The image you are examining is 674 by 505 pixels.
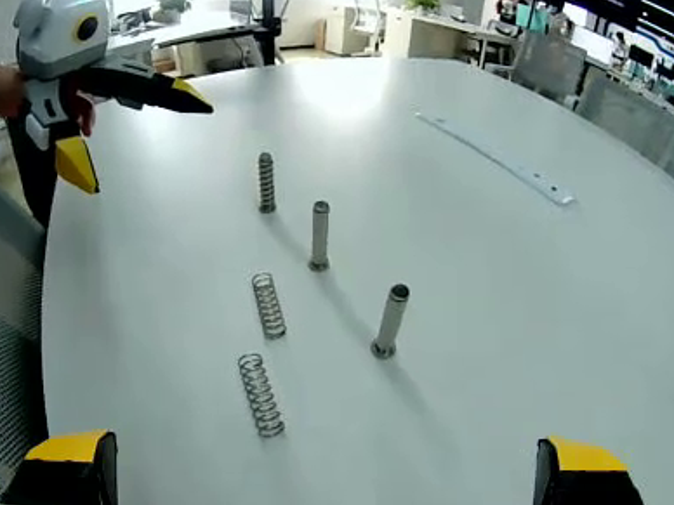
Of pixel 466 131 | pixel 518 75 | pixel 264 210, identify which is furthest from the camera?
pixel 518 75

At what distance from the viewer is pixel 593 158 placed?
58.1 centimetres

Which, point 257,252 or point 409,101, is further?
point 409,101

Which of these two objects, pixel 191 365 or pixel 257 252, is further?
pixel 257 252

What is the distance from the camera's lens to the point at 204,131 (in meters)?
0.499

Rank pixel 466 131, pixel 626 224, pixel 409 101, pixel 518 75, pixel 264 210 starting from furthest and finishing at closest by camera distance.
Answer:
1. pixel 518 75
2. pixel 409 101
3. pixel 466 131
4. pixel 626 224
5. pixel 264 210

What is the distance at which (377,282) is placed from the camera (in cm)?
29.2

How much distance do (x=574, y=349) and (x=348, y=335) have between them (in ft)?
0.618

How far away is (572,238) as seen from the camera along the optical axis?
1.198 ft

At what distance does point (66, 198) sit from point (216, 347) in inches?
12.14

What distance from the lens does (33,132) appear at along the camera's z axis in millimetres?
196

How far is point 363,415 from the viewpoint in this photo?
0.207 m

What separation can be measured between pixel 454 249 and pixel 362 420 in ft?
0.620

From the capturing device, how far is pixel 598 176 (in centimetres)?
51.9

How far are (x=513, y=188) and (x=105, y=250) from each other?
1.556 ft

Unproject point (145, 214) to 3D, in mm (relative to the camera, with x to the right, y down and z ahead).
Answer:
(-197, -41, 341)

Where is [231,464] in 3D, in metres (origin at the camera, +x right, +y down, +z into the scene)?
(-0.058, 0.118, 0.175)

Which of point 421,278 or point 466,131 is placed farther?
point 466,131

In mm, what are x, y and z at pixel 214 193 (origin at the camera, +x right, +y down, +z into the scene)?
(-130, -64, 374)

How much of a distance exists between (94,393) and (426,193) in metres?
0.369

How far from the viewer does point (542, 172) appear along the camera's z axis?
0.484 m

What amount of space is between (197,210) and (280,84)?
0.458 m

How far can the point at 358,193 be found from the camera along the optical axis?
0.389 metres
